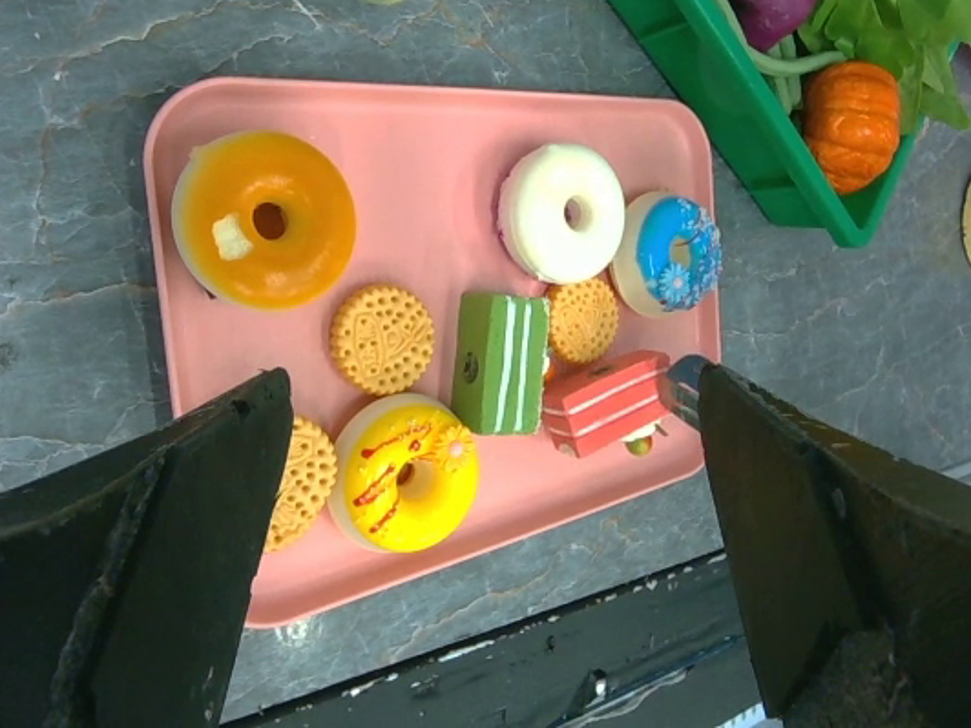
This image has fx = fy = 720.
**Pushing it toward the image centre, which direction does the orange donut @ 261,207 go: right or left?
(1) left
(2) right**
2

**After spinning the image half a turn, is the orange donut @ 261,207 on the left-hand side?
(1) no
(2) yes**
1

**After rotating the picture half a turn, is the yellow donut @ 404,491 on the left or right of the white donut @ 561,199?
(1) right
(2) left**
1

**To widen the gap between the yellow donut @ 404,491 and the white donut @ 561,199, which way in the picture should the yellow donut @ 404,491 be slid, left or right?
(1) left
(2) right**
1

